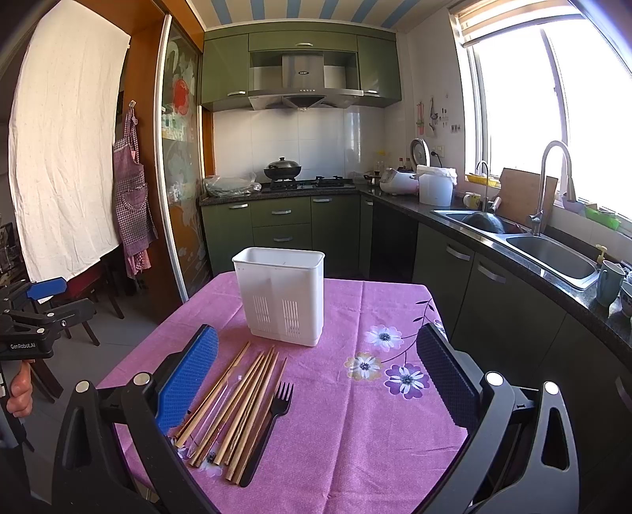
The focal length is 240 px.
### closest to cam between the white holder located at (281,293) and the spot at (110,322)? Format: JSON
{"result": "white holder located at (281,293)"}

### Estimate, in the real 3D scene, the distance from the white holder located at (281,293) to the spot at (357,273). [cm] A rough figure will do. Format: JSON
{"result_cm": 180}

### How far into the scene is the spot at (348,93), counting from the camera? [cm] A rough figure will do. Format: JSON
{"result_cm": 161}

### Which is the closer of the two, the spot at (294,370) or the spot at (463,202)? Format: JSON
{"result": "spot at (294,370)"}

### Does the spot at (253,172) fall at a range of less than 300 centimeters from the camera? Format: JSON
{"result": true}

